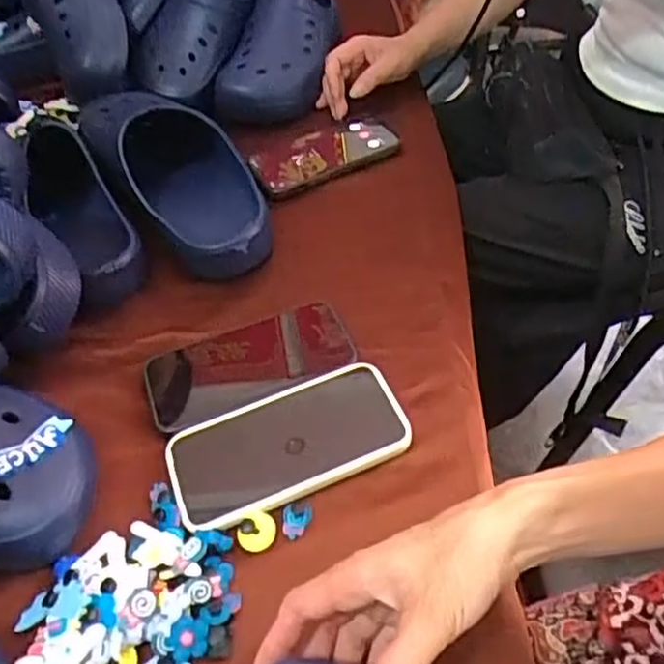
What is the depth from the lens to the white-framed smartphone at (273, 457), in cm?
48.8
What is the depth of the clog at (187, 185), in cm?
68.4
